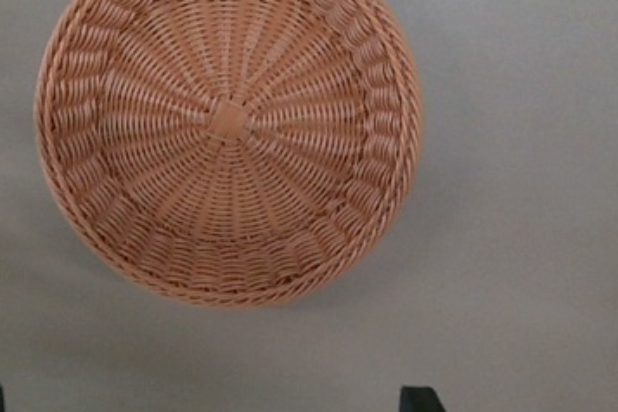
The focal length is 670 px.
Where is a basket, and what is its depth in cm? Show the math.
Pixel: (227, 108)
Edge pixels: (35, 115), (419, 115)
Span in pixels = 419 - 35 = 384 px
Actual span ≈ 29.0 cm
Depth = focal length * actual span / span in pixels = 670 * 29.0 / 384 = 50.6 cm
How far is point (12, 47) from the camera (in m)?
0.553
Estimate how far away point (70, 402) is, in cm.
63.3
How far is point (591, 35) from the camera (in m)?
0.535
